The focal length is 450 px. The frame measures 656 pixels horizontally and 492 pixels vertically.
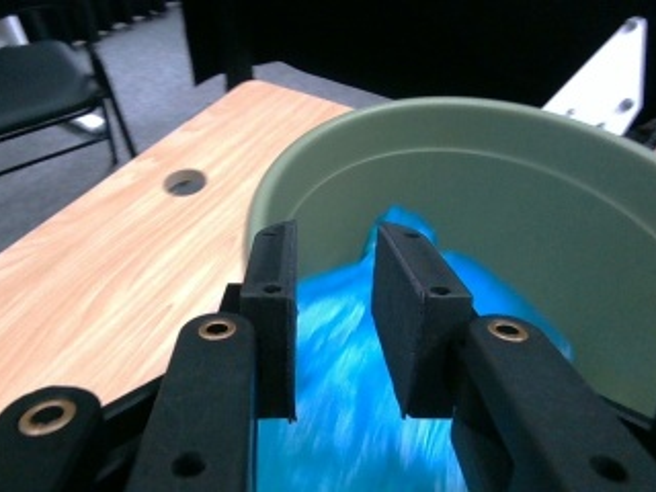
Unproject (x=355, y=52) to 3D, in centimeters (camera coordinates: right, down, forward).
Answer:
(8.6, -62.1, 143.5)

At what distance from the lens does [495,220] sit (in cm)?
28.7

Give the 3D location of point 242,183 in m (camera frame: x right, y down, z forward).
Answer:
(-0.099, -0.073, 0.512)

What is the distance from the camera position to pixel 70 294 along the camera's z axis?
1.291ft

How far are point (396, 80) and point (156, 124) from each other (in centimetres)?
91.5

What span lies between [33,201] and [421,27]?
1.295m

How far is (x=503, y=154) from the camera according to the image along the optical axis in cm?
27.8

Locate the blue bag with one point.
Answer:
[343, 411]

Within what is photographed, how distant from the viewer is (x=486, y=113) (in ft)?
0.883

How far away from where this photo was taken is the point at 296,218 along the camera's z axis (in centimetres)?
23.3

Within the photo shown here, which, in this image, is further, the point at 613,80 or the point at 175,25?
the point at 175,25

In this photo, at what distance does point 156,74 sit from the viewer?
1945mm

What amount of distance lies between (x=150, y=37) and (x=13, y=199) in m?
1.257

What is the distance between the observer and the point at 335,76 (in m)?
1.536

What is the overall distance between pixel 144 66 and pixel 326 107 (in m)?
1.721

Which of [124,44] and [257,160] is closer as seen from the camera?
[257,160]

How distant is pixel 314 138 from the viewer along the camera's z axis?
0.235 meters

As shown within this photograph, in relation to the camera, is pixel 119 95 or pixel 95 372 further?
pixel 119 95
